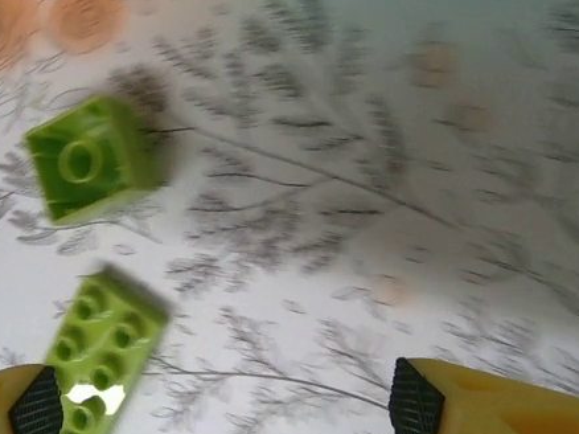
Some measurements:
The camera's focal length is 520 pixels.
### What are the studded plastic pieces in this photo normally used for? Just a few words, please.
Building toy models

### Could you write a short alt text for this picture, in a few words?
Two toy bricks on a plant-patterned surface

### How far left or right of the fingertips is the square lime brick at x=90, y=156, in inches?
left 1.6 inches

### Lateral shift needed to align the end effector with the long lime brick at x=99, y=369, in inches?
left 1.6 inches

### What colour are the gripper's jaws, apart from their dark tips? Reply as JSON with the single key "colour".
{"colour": "yellow"}

